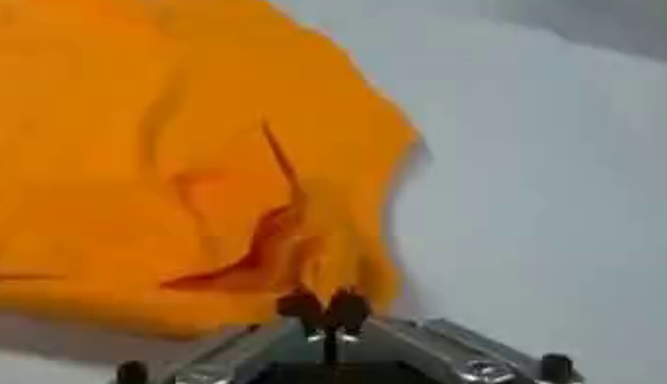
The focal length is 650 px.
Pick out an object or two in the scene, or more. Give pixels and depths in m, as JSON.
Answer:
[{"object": "T-shirt", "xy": [6, 131], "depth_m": 0.327}]

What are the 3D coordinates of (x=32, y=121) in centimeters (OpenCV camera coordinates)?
(-16.1, -3.8, 33.7)

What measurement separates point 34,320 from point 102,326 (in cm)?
2.6

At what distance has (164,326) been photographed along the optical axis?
0.780 feet

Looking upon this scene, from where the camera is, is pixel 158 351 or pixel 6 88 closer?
pixel 158 351

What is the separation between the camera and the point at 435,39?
0.554 m

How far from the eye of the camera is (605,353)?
276mm

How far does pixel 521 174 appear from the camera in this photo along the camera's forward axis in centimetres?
38.9

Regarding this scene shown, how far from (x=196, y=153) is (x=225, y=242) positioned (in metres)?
0.079

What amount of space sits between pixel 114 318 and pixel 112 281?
15 mm

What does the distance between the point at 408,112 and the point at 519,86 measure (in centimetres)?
11.7

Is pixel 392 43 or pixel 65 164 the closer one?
pixel 65 164

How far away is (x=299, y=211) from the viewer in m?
0.299

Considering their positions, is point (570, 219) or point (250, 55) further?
point (250, 55)

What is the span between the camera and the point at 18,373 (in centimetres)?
22.0

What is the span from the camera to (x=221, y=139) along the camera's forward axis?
1.146 ft

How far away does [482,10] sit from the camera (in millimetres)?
644

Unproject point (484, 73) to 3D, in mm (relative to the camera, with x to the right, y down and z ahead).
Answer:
(118, -93, 508)
